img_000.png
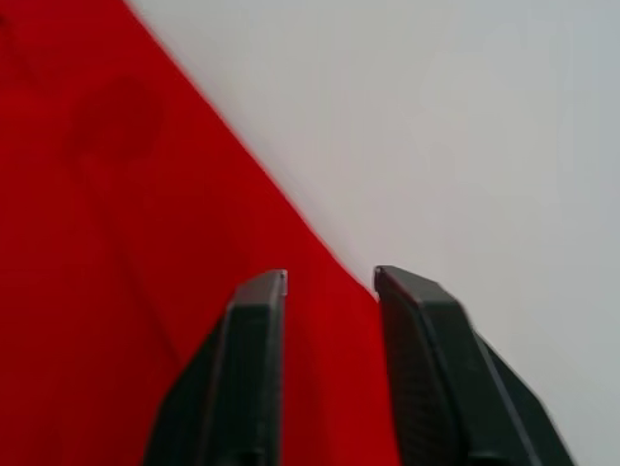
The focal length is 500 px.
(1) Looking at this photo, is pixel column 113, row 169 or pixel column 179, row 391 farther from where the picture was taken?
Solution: Pixel column 113, row 169 sits farther back.
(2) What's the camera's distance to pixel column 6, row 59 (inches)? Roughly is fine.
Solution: Somewhere near 9 inches.
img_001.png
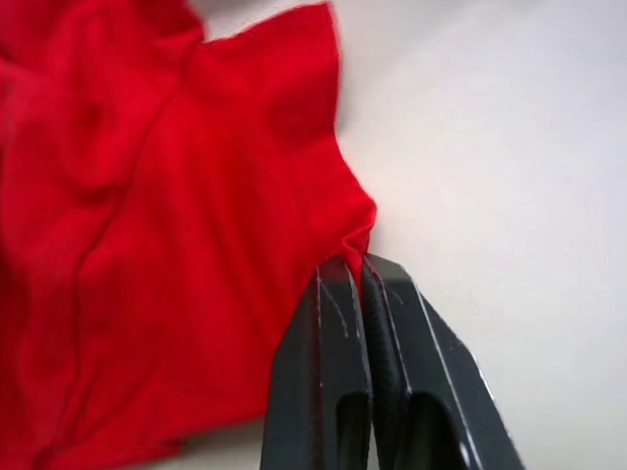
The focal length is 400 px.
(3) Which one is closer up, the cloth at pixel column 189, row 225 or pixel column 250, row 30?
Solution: The cloth at pixel column 189, row 225, it seems.
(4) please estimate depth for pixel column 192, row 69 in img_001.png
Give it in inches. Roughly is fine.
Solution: Approximately 6 inches.
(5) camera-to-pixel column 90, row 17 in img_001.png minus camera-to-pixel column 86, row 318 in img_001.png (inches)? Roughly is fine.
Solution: Pixel column 90, row 17 in img_001.png is farther by 2 inches.
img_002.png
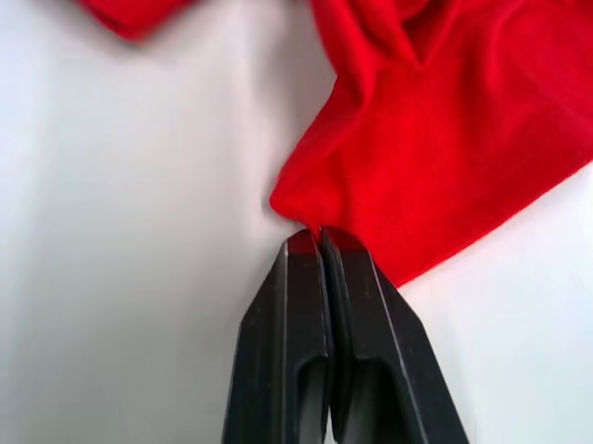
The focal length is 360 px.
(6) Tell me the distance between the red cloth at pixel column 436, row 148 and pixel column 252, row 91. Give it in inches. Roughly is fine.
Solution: They're about 2 inches apart.
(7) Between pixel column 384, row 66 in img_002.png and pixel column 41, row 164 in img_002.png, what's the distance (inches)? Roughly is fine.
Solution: The distance is about 4 inches.
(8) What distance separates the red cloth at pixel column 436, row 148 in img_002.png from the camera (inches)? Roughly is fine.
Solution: Estimated at 4 inches.
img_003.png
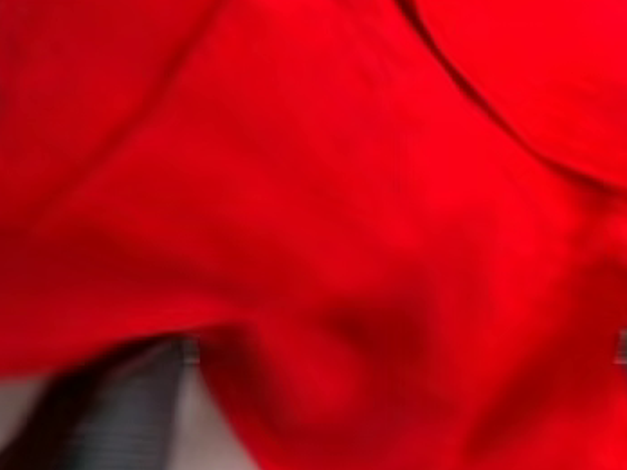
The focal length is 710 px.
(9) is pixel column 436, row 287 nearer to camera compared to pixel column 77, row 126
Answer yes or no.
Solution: no
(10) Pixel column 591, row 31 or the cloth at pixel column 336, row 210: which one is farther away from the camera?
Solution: The farther one is pixel column 591, row 31.
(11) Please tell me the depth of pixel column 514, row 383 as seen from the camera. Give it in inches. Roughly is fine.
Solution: About 5 inches from the camera.
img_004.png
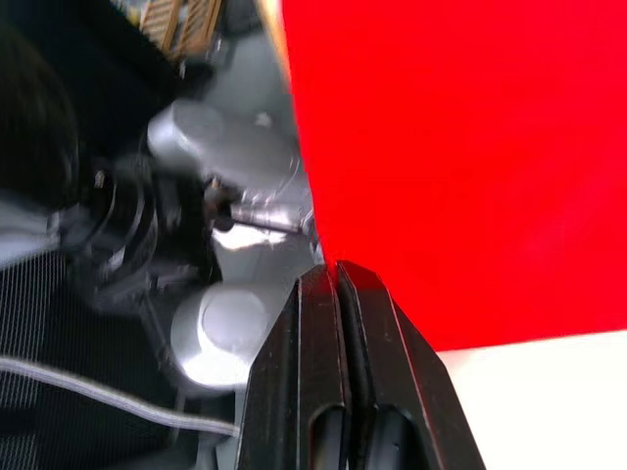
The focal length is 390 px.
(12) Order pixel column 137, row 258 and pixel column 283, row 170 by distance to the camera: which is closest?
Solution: Pixel column 137, row 258 is closer.
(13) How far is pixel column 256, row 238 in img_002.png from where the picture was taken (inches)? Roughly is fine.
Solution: Estimated at 4 inches.
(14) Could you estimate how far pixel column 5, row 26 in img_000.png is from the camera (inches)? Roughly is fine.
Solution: Depth: 9 inches.
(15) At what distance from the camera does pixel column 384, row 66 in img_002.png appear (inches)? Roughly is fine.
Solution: Approximately 4 inches.
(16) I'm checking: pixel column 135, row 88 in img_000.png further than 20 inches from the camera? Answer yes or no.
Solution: no
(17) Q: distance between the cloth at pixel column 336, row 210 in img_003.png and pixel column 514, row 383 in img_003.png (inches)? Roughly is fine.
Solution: ~2 inches
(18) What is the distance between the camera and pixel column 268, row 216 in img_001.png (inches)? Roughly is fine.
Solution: Depth: 4 inches.
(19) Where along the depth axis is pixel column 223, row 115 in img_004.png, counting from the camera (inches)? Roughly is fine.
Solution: Roughly 18 inches from the viewpoint.
